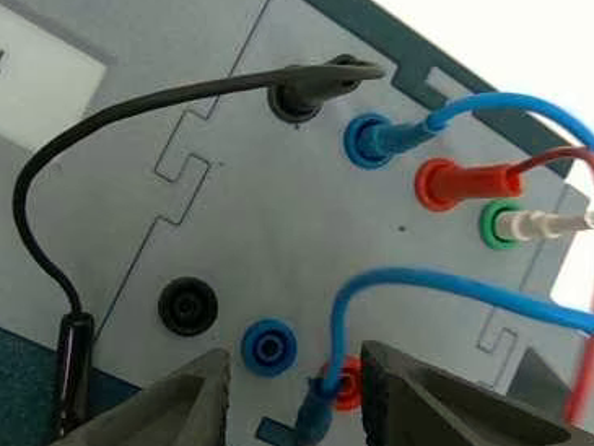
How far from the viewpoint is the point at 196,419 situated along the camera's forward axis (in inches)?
3.84

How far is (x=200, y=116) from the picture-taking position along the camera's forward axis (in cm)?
16.2

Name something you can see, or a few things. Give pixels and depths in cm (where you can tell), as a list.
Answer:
- empty blue socket [269,341]: 17.0 cm
- black wire [21,199]
- red socket [352,383]

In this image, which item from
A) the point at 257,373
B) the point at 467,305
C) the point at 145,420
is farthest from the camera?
the point at 467,305

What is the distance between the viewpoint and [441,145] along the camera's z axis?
7.35 inches

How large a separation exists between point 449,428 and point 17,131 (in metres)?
0.108

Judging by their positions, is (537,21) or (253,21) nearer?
(253,21)

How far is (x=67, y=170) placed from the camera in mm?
151

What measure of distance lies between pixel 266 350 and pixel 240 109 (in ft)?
0.193

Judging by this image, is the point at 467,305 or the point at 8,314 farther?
the point at 467,305

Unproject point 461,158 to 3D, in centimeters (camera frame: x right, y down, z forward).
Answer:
(4.4, -1.7, 18.9)

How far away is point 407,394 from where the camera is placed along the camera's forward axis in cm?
11.0

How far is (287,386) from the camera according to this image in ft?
0.565

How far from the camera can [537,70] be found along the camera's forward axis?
0.928ft

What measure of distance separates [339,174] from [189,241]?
0.042 metres

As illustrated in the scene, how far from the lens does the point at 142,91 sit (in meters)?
0.157

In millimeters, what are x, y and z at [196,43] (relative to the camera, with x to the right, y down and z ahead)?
(-24, -42, 161)

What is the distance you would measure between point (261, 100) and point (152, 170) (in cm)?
3.1
